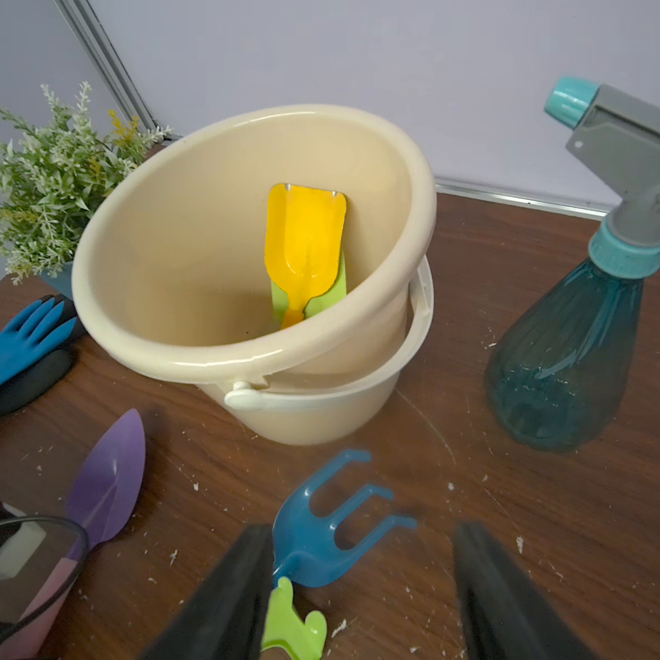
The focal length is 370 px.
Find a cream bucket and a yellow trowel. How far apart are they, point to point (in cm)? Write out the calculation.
Cream bucket: at (169, 273), depth: about 29.5 cm
Yellow trowel: at (304, 212), depth: about 31.4 cm
Gap across the image: about 11.8 cm
Depth gap = 31.4 - 29.5 = 1.9 cm
Distance = sqrt(gap across the image^2 + depth gap^2) = sqrt(11.8^2 + 1.9^2) = 12.0 cm
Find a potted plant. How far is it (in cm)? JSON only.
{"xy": [37, 193], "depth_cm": 30.0}
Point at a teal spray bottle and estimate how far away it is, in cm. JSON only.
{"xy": [557, 367], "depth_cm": 22.9}
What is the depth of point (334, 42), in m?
0.440
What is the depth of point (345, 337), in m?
0.178
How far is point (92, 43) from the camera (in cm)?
57.0
